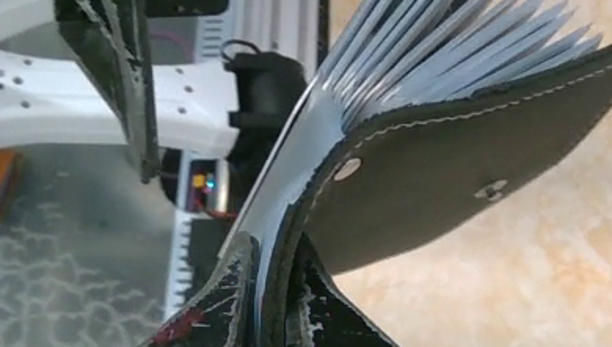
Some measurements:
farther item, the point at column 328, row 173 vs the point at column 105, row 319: point at column 105, row 319
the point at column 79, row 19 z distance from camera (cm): 21
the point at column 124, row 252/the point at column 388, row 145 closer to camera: point at column 388, row 145
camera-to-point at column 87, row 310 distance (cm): 61
